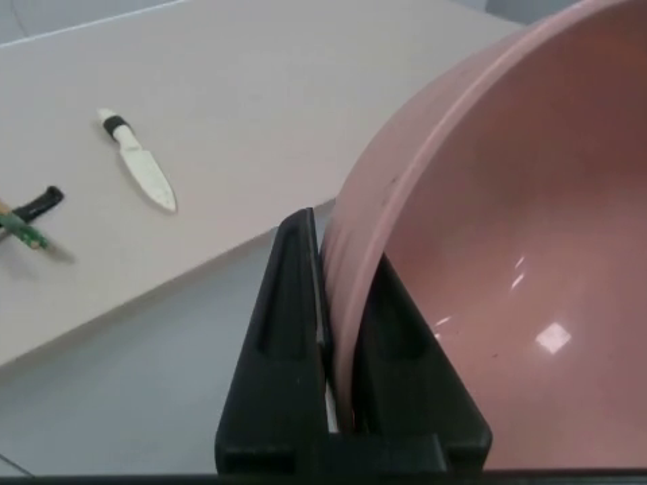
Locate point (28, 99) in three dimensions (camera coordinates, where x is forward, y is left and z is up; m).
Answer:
(0.534, 0.374, 0.183)

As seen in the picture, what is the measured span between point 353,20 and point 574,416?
2.620 ft

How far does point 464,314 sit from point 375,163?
80 mm

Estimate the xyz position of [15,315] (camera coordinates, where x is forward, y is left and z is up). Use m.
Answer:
(0.303, 0.224, -0.053)

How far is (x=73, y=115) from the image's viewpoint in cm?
51.0

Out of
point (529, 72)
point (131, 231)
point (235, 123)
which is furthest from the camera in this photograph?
point (235, 123)

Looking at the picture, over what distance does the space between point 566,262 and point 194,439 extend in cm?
56.9

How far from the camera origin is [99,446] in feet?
1.453

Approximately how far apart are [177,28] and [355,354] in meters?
0.801

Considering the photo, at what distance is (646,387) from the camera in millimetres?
148

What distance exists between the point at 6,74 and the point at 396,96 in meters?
0.538

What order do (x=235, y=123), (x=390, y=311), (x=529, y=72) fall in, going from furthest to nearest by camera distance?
(x=235, y=123), (x=529, y=72), (x=390, y=311)

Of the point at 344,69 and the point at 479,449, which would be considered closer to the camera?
the point at 479,449

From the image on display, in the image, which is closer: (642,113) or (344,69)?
(642,113)

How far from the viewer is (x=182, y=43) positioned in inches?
26.97

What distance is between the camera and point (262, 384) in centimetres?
7.1

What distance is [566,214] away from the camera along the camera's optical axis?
15.1 centimetres

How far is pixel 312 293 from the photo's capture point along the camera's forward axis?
8.7 cm

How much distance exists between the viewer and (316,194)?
1.383ft

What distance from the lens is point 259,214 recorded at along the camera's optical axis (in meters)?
0.395

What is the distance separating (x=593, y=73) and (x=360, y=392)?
0.100 m

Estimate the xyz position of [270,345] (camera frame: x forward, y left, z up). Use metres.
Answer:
(0.078, 0.010, -0.018)

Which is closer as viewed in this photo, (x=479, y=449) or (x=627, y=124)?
(x=479, y=449)
